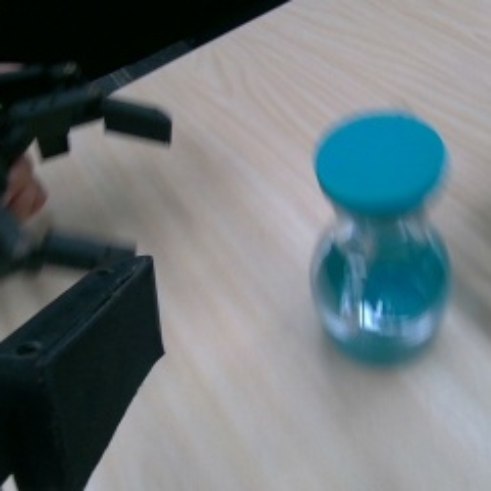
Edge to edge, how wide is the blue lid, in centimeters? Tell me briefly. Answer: Best guess: 4.1 centimetres.
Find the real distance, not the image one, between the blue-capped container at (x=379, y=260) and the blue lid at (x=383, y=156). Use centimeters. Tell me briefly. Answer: Close to 4.3 centimetres.
